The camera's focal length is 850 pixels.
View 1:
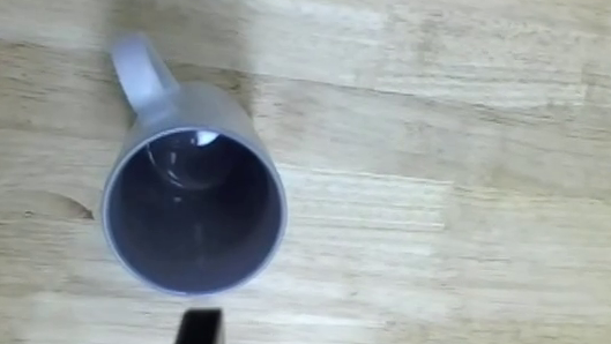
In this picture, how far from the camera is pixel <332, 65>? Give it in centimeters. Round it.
approx. 50 cm

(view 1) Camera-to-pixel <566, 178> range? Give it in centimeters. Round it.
approx. 54 cm

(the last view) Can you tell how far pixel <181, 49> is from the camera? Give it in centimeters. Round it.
approx. 49 cm

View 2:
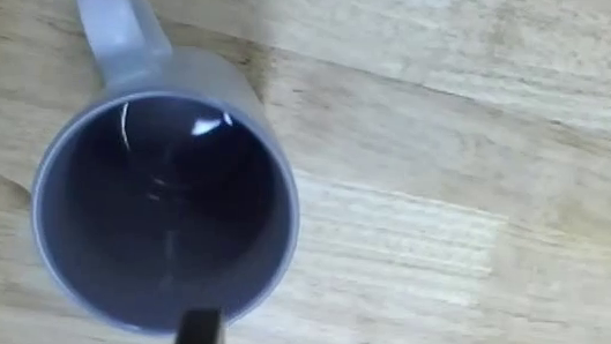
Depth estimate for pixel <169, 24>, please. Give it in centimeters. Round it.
approx. 37 cm

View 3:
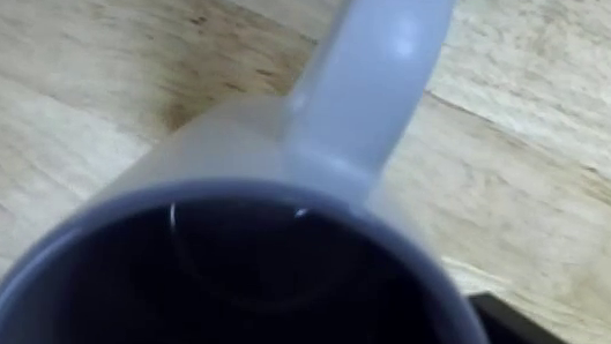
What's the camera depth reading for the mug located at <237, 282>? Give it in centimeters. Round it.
approx. 25 cm

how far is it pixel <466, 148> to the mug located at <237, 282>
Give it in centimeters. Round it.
approx. 10 cm

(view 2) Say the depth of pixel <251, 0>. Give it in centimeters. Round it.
approx. 37 cm

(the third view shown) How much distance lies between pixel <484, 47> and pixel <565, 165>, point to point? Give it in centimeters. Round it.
approx. 5 cm

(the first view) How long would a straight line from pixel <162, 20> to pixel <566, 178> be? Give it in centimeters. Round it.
approx. 27 cm

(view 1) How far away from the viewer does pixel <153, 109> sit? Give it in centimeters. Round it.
approx. 39 cm

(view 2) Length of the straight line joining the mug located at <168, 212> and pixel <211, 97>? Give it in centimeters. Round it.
approx. 11 cm

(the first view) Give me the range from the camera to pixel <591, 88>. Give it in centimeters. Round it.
approx. 53 cm

